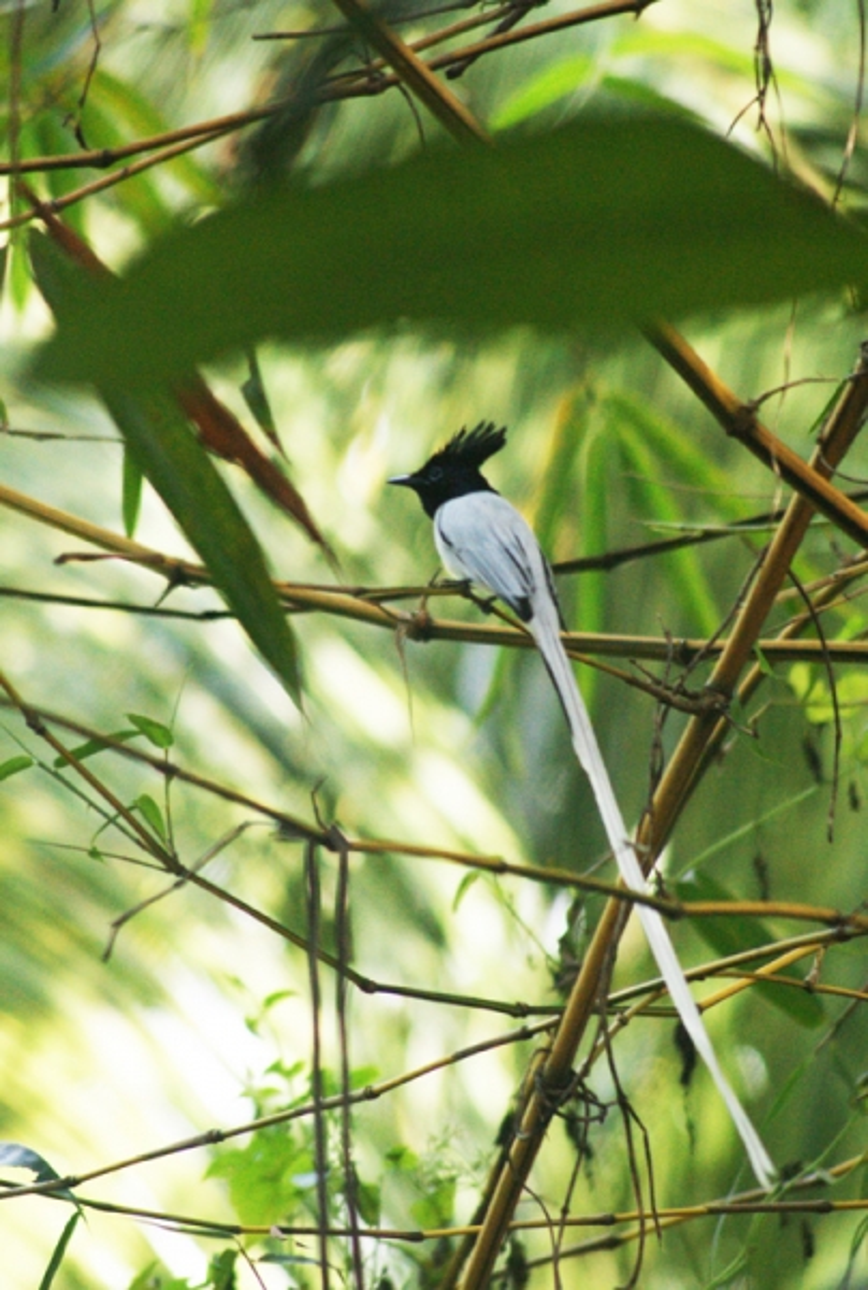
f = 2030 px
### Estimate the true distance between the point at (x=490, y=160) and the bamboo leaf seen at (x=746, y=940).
57.1 centimeters or so.

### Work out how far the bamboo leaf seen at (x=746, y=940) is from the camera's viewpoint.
About 94.3 centimeters from the camera.

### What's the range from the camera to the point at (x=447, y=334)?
I'd say 43.9 centimeters.

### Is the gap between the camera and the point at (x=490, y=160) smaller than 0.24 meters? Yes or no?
no

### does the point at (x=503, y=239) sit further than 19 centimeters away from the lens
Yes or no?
yes

